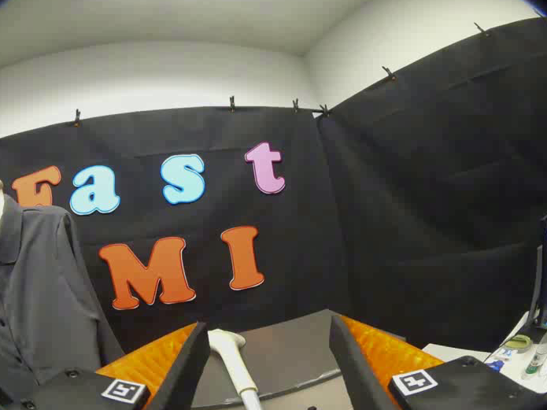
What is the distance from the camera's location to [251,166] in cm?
122.3

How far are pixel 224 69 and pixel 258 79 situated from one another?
251mm

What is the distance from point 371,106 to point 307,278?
1002mm

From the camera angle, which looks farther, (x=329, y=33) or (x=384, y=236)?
(x=329, y=33)

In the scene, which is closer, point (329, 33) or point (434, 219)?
point (434, 219)

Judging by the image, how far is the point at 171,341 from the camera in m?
0.107

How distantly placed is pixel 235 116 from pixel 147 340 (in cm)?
128.6

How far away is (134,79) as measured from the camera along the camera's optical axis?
1237 mm

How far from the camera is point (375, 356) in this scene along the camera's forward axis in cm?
8.7

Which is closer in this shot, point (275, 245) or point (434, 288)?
point (434, 288)

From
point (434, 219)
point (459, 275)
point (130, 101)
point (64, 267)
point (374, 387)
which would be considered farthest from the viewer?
point (130, 101)

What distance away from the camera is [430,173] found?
2.875ft

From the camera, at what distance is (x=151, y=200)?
0.999m

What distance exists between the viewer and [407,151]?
963 mm

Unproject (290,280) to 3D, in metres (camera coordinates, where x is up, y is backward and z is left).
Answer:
(-0.406, -1.162, -0.083)

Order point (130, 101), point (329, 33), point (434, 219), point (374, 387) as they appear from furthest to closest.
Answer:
point (329, 33) > point (130, 101) > point (434, 219) > point (374, 387)

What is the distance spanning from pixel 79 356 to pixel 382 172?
4.075 ft

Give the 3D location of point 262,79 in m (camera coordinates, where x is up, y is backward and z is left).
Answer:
(1.017, -1.623, 0.072)

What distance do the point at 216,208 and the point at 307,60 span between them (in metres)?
1.633

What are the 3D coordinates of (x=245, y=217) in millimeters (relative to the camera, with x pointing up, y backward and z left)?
(-64, -1152, 127)

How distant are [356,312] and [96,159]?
1.526 m

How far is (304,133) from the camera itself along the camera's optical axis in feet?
4.510

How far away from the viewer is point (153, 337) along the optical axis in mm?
843
